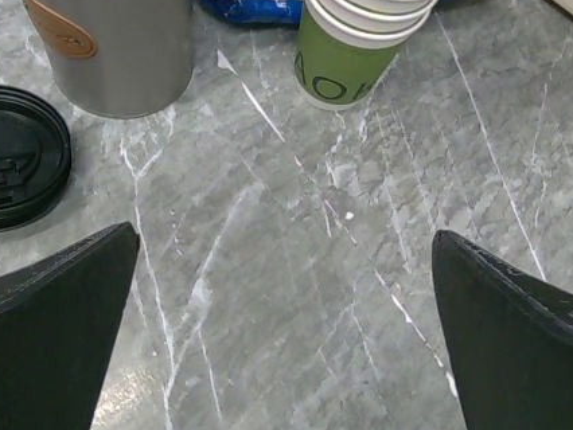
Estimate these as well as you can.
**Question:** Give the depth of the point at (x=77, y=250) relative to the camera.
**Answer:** 12 centimeters

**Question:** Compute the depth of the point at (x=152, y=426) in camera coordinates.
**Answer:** 32 centimeters

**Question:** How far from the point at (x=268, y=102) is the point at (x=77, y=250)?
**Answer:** 31 centimeters

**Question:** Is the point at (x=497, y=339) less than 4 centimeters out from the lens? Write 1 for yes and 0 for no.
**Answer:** 0

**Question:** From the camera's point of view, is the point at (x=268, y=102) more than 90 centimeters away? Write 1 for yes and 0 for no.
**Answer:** 0

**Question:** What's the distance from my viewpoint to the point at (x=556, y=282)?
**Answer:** 40 centimeters

